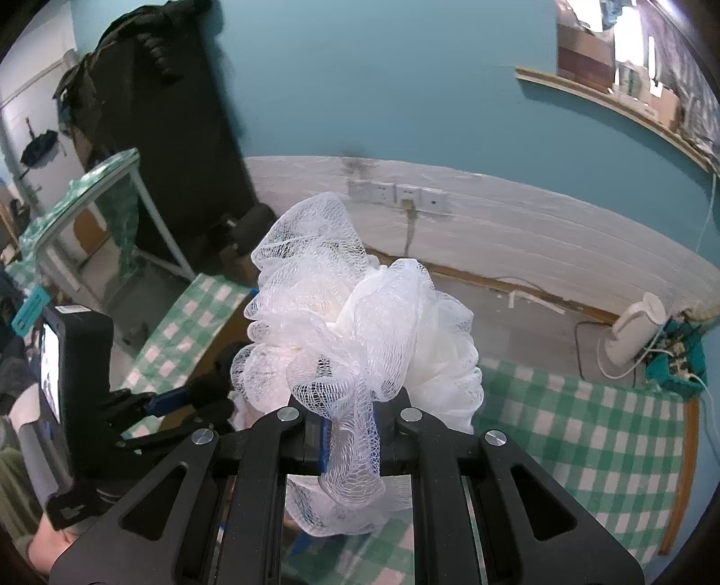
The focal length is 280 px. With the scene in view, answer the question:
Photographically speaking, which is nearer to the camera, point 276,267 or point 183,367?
point 276,267

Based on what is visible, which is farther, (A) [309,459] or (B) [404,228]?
(B) [404,228]

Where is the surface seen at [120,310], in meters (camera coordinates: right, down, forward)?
(-1.261, 0.106, 1.156)

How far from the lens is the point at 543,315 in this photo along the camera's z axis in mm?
789

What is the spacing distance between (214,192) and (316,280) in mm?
1064

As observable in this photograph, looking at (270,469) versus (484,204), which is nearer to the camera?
(270,469)

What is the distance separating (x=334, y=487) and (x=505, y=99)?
75.1cm

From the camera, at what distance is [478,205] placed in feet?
2.390

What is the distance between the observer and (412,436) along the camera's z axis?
0.074m

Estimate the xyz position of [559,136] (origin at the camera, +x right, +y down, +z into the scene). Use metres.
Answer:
(0.513, -0.377, 0.448)

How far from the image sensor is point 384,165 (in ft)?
2.571

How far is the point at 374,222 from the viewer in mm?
977

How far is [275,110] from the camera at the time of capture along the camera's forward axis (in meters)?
0.786

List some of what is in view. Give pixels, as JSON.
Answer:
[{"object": "white kettle", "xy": [635, 333]}, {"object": "white mesh bath pouf", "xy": [356, 306]}, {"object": "green-and-white checked cloth", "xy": [585, 432]}]

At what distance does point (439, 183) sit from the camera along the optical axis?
743mm

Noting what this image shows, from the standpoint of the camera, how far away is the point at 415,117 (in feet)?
2.044

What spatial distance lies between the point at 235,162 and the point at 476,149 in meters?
0.906

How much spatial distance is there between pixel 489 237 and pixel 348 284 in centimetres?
81.3
